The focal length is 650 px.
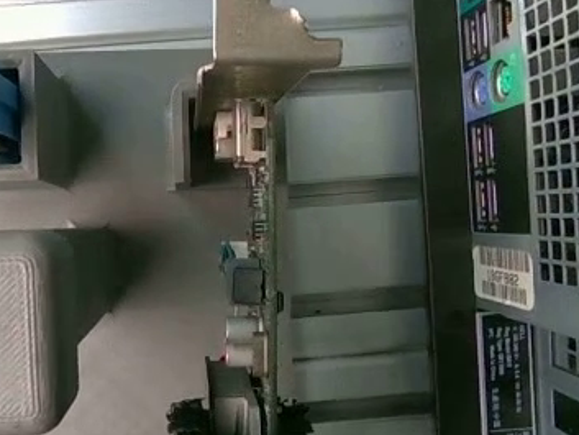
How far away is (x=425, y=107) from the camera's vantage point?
0.735 feet

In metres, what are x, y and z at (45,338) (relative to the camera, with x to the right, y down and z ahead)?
(-0.033, 0.017, 0.085)

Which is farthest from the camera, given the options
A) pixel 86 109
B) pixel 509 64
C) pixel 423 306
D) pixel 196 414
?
pixel 423 306

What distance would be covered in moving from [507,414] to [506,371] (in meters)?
0.015

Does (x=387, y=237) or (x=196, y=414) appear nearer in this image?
(x=196, y=414)

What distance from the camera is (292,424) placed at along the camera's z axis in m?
0.143

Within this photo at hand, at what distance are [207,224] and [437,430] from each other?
108 mm

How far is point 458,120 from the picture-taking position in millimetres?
225

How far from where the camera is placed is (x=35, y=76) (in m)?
0.180

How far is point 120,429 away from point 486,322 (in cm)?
13.2

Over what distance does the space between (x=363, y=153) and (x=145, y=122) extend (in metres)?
0.079

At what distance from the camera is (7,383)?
0.272 ft

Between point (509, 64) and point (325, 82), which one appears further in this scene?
point (325, 82)

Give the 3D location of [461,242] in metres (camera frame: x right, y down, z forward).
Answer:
(0.057, 0.008, 0.226)

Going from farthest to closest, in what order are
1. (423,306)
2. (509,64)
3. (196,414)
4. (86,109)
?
(423,306) > (86,109) > (509,64) > (196,414)

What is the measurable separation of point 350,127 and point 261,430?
0.429 feet

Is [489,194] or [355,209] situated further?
[355,209]

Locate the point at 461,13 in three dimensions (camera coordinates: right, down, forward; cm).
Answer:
(5.6, -6.7, 22.3)

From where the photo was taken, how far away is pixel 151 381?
0.734 feet

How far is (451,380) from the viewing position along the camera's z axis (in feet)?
0.749

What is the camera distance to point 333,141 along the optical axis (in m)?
0.238

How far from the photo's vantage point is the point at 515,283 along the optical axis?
0.660 ft

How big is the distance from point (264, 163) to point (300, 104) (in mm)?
96
